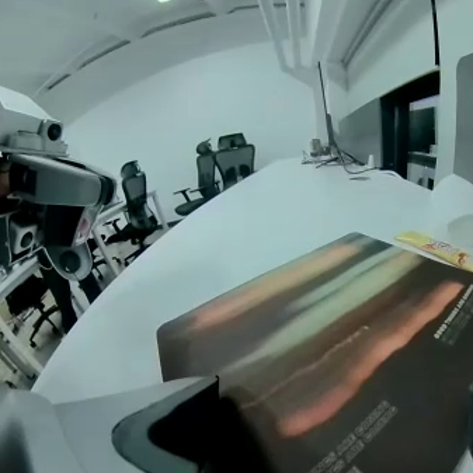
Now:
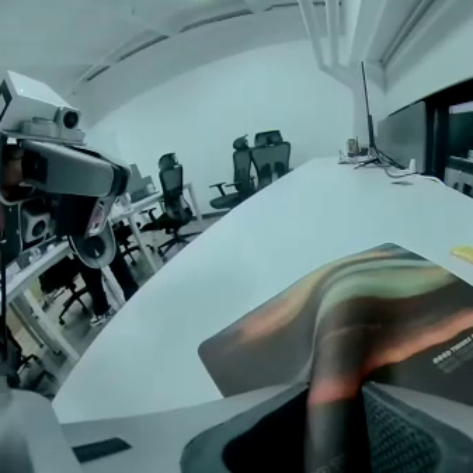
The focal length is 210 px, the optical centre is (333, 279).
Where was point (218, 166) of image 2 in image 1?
[180, 172]
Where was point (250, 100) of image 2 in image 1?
[212, 103]
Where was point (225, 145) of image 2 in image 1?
[187, 150]
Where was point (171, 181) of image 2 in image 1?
[135, 190]
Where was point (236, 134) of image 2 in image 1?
[199, 138]
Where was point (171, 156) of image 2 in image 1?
[134, 164]
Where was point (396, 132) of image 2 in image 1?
[356, 130]
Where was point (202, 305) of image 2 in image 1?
[160, 304]
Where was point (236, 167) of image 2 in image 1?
[200, 172]
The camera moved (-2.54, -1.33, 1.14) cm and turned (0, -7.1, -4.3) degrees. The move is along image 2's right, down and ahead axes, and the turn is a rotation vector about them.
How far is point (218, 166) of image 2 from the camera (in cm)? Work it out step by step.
Same point in image 1: (180, 172)
Lens distortion: too large to triangulate
Depth ≈ 290.5 cm
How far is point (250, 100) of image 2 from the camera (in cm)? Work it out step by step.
Same point in image 1: (212, 103)
Lens distortion: too large to triangulate
Depth ≈ 245.5 cm
